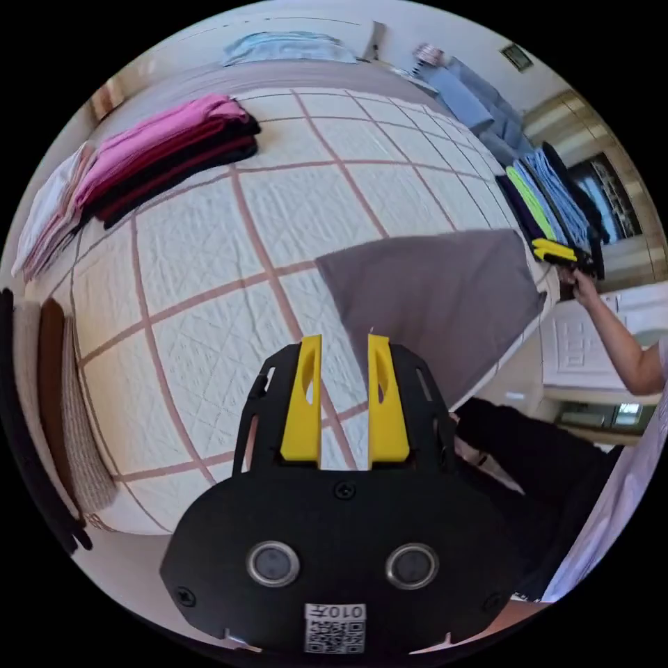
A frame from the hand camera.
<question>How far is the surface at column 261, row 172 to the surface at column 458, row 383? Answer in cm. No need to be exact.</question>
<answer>~46 cm</answer>
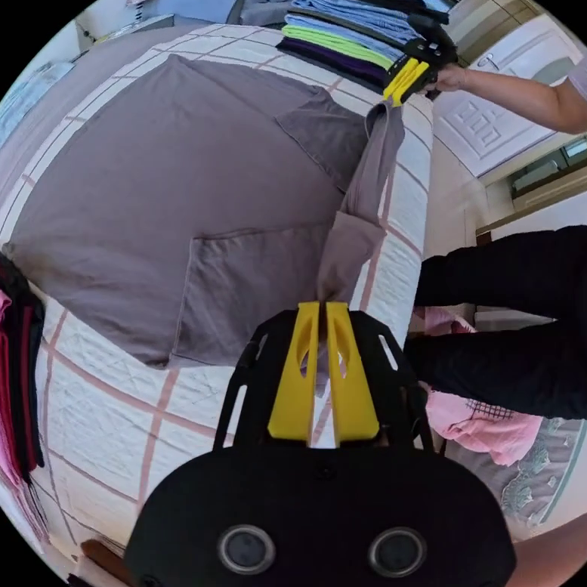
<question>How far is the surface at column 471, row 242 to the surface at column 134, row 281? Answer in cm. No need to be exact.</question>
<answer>~190 cm</answer>
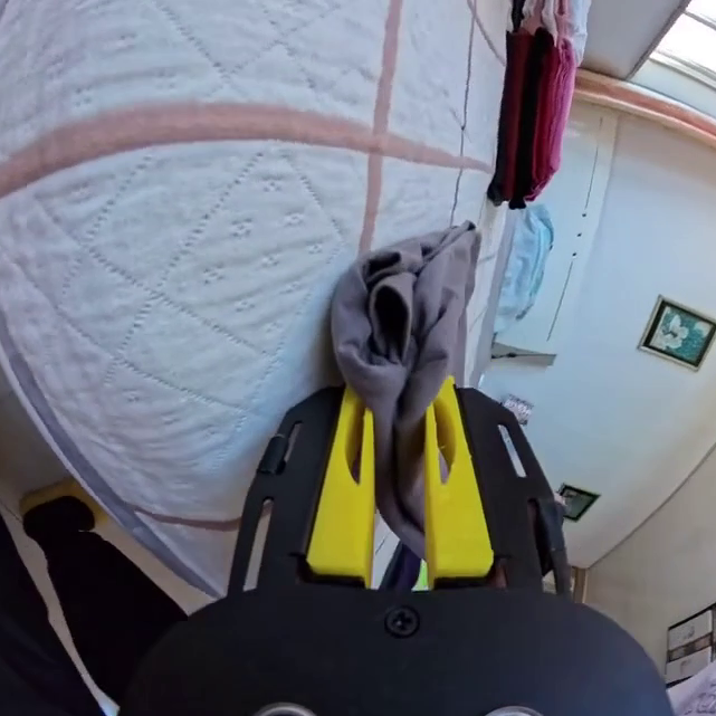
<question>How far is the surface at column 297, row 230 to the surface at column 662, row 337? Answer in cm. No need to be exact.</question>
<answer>~263 cm</answer>
